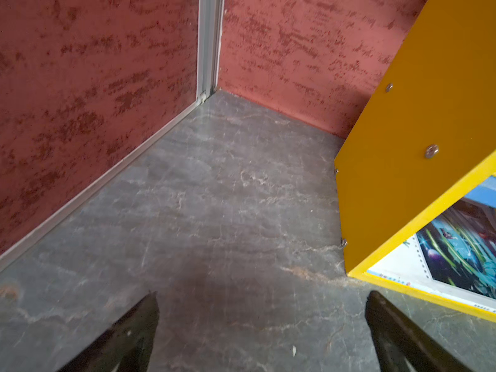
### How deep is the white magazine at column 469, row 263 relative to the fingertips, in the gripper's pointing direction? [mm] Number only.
129

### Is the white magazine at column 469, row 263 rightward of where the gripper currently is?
Yes

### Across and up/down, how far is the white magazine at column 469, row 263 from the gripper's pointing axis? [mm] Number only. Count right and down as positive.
263, 113

